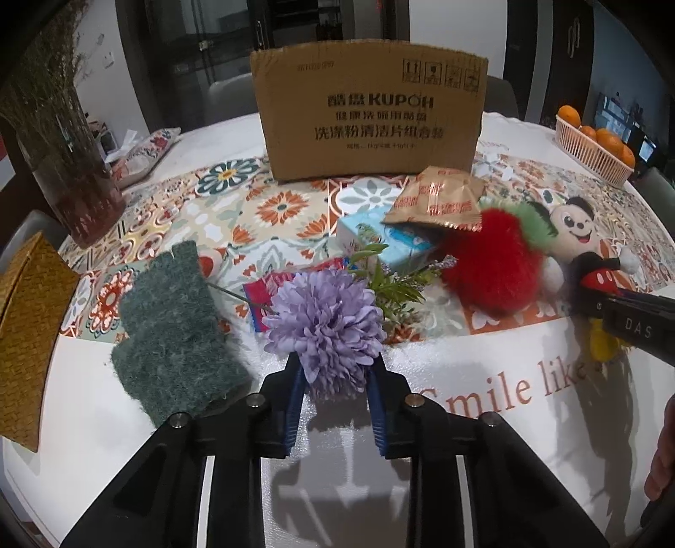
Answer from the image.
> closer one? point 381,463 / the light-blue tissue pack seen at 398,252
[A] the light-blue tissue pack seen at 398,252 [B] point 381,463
B
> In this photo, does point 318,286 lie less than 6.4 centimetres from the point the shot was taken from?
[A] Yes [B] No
B
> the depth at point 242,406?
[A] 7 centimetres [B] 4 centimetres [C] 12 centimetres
A
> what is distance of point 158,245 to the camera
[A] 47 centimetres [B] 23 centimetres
B
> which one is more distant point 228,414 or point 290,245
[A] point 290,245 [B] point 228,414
A
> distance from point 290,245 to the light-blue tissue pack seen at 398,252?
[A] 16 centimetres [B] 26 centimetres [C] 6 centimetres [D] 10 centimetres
D
